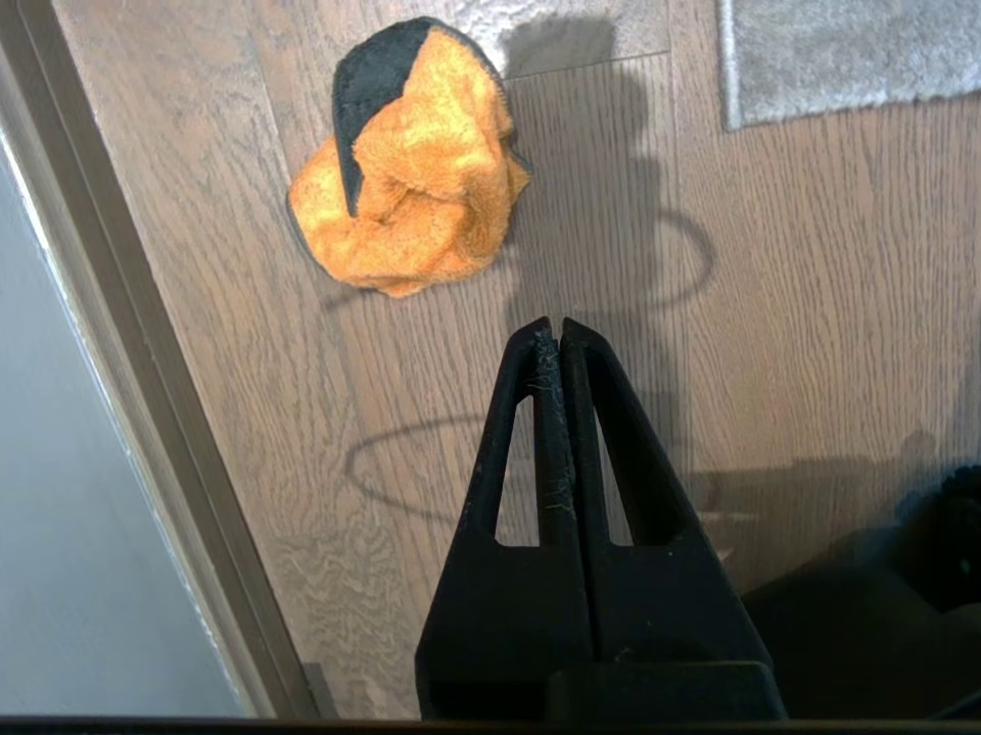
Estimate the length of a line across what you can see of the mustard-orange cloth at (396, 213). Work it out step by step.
Actual size: about 15.9 cm
Edges: (336, 278), (504, 98)
Size in pixels = sqrt((504 - 336)^2 + (278 - 98)^2) = 246 px
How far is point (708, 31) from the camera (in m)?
0.403
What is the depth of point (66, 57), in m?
0.411
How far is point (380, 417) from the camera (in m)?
0.520
